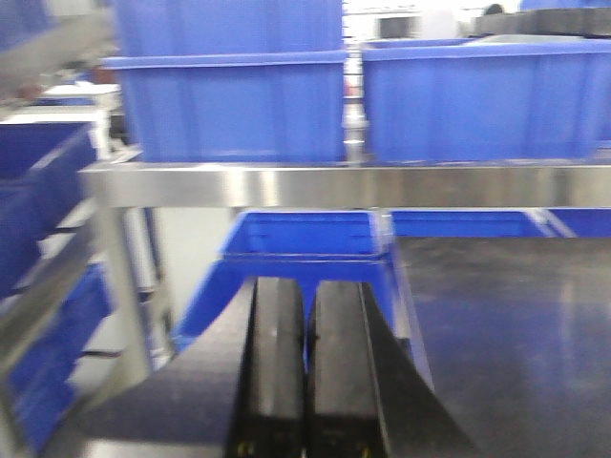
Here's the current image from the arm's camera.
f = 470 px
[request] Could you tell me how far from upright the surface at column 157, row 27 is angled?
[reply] 4°.
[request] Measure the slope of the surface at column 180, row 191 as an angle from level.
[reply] 89°.
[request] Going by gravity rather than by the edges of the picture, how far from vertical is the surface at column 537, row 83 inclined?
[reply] 1°.
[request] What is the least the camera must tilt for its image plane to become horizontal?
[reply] 67°.
